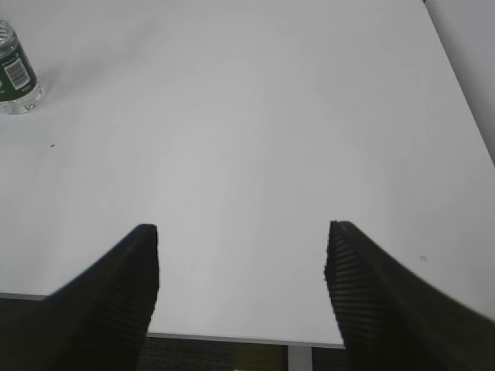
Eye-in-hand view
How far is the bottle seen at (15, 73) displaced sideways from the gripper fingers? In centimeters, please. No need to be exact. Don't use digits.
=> left by twenty-four centimetres
